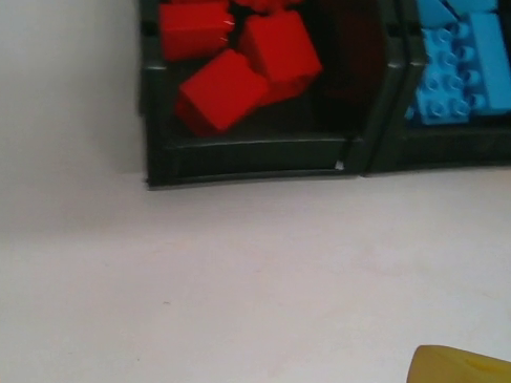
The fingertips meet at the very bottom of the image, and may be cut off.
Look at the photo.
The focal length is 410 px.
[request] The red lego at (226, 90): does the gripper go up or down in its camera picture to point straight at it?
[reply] Up
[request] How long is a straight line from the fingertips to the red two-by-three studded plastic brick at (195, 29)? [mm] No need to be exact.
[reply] 188 millimetres
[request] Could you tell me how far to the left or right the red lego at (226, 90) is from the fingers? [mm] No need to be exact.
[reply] 14 millimetres right
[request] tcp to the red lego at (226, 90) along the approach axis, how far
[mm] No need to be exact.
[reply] 156 millimetres
